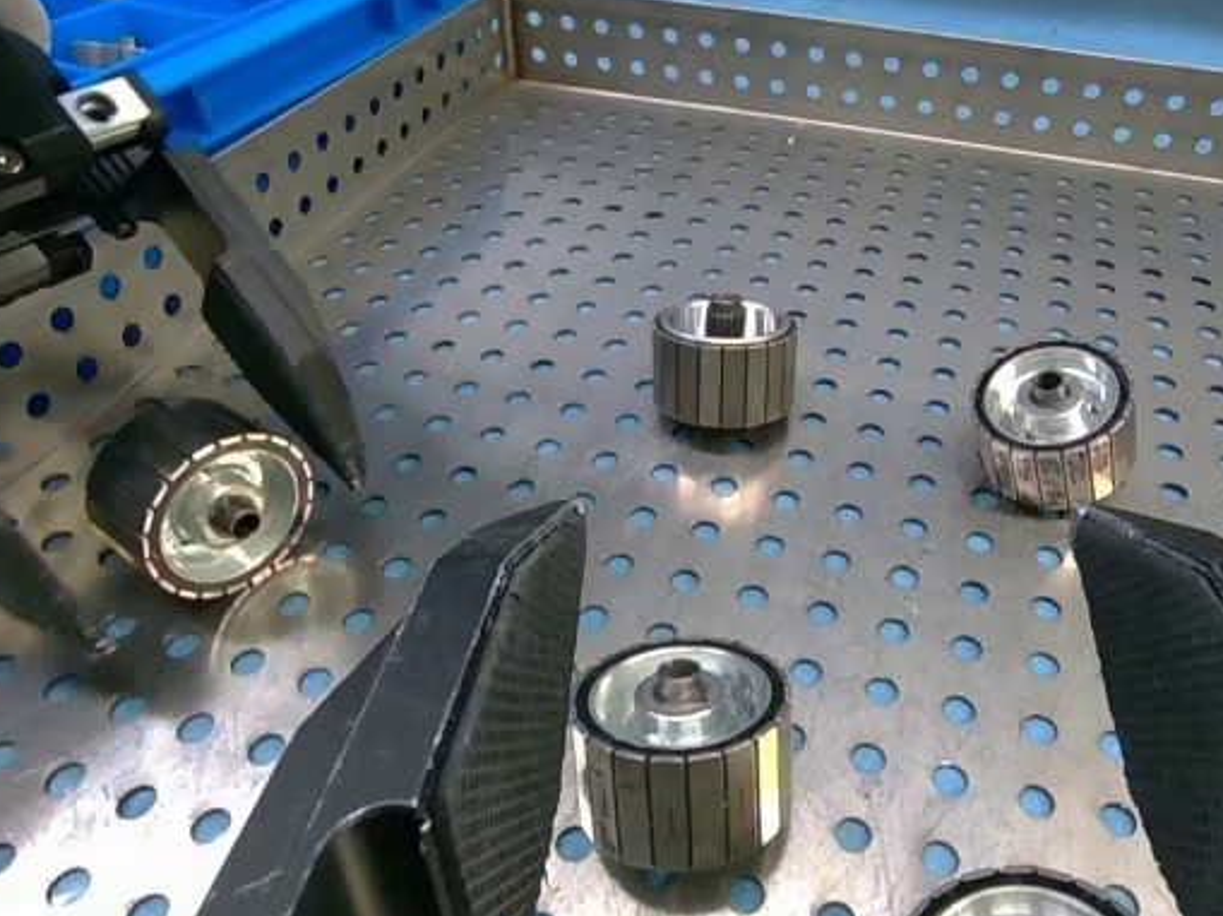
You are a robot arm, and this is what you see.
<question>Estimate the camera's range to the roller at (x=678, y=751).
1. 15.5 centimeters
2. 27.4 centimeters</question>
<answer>1.</answer>
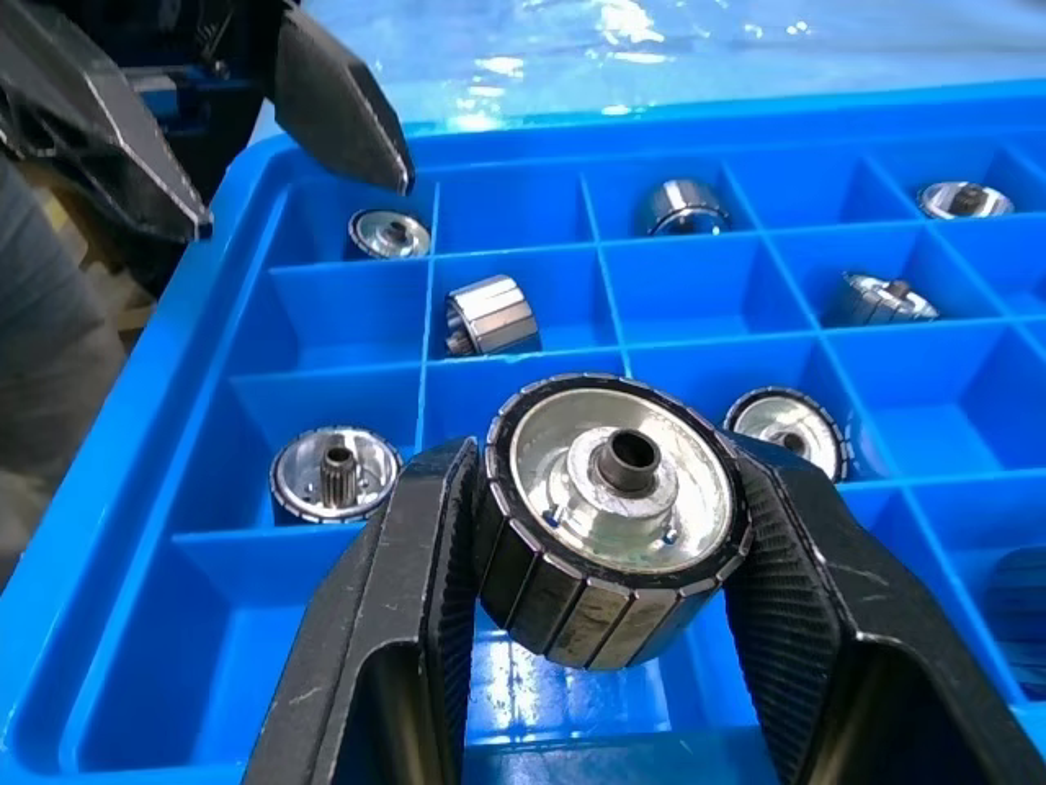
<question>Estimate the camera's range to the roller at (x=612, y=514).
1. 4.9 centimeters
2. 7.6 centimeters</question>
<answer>2.</answer>
